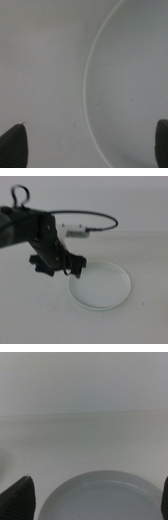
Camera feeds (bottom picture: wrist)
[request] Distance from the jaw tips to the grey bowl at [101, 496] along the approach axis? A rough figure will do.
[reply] 19 cm along the approach axis.
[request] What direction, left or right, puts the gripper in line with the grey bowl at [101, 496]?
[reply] It's right for the grey bowl at [101, 496].
